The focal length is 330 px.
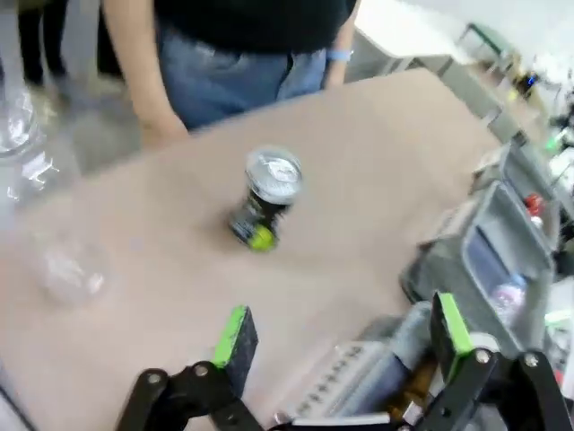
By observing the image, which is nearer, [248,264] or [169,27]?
[248,264]

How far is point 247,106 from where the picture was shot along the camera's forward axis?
0.615 m

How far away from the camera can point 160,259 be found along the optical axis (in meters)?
0.348

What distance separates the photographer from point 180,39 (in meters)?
0.480

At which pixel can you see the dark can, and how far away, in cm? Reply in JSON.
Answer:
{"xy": [265, 198], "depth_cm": 29.3}

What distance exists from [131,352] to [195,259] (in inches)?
5.05

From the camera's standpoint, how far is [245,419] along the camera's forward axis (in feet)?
0.258

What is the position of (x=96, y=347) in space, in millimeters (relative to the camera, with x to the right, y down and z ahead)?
(-197, 131, 276)

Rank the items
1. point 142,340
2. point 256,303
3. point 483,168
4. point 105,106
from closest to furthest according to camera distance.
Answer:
1. point 142,340
2. point 256,303
3. point 483,168
4. point 105,106

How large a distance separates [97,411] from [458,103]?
1094 mm

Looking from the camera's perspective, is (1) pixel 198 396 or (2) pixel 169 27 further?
(2) pixel 169 27

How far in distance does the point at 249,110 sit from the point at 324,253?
0.352 m

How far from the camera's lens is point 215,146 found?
0.453 m

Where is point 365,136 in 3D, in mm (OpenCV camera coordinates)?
(146, -157, 584)

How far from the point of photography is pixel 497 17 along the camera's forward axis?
2.182 meters

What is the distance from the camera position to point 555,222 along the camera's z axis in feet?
1.952

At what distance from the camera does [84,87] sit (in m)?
1.490

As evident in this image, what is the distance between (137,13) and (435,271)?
0.577 m
